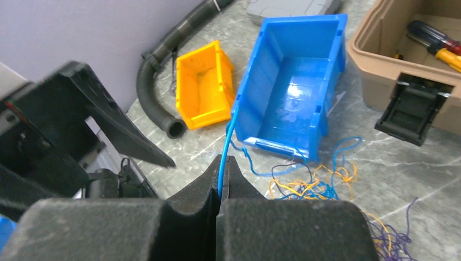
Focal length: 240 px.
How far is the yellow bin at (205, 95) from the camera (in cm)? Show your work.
Physical size ≈ 18.6 cm
Opposite edges: (202, 47), (206, 125)
Size in the image = sqrt((206 - 202)^2 + (125 - 47)^2) = 78 px
Distance = focal length * physical size / size in the image = 240 * 18.6 / 78 = 57.2 cm
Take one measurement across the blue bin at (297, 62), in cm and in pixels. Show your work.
Physical size ≈ 24.8 cm
Opposite edges: (272, 151), (307, 16)
Size in the image = sqrt((307 - 272)^2 + (151 - 16)^2) = 139 px
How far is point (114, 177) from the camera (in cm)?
50.7
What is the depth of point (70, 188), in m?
0.213
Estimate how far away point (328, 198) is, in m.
0.407
